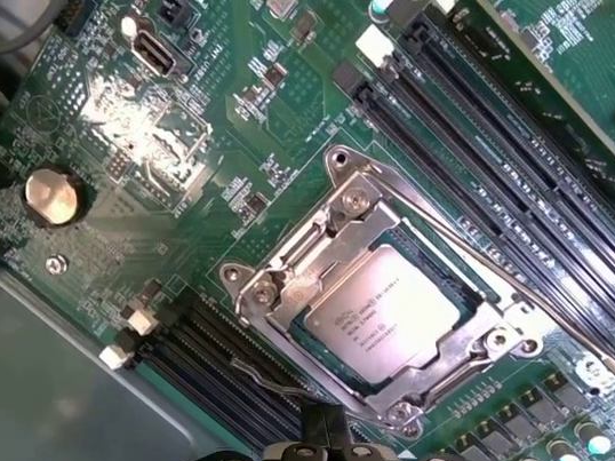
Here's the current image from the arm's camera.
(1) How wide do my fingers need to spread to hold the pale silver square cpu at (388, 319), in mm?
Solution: Approximately 43 millimeters
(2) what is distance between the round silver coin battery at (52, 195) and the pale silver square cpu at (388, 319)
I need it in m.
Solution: Approximately 0.128 meters
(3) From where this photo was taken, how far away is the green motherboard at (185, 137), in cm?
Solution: Approximately 15.2 centimeters
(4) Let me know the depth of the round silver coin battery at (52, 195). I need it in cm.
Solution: Approximately 16.0 centimeters
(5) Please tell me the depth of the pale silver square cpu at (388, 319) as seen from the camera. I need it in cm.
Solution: Approximately 15.7 centimeters
